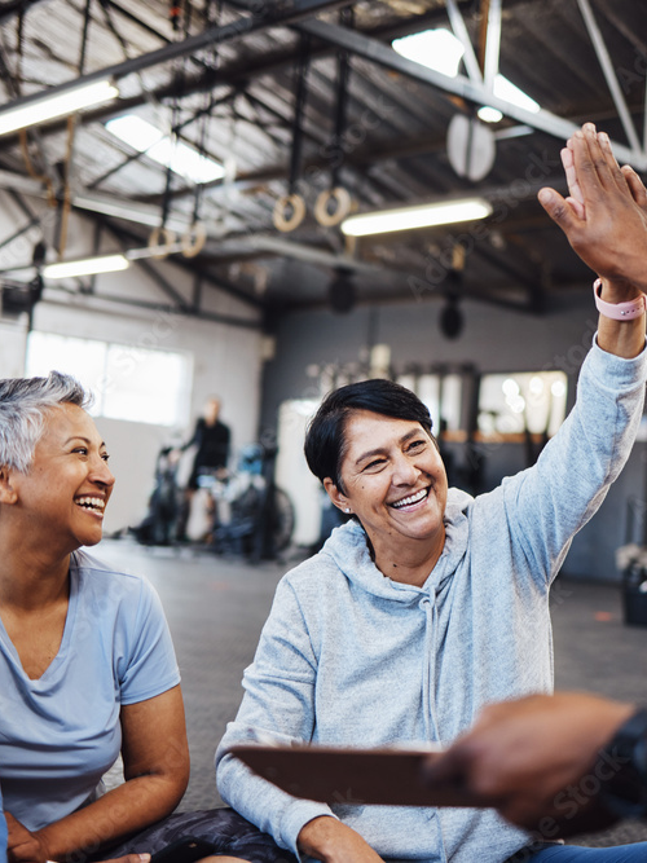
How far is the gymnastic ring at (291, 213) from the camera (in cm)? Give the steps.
Opposite edges: (288, 194), (288, 232)
Actual span ~ 28.4 cm
Apparent span = 232 - 194 = 38 px
Focal length ~ 950 px
Depth = focal length * actual span / apparent span = 950 * 28.4 / 38 = 710.0 cm
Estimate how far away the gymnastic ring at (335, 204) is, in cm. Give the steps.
Opposite edges: (332, 188), (332, 226)
Actual span ~ 28.0 cm
Apparent span = 226 - 188 = 38 px
Depth = focal length * actual span / apparent span = 950 * 28.0 / 38 = 700.0 cm
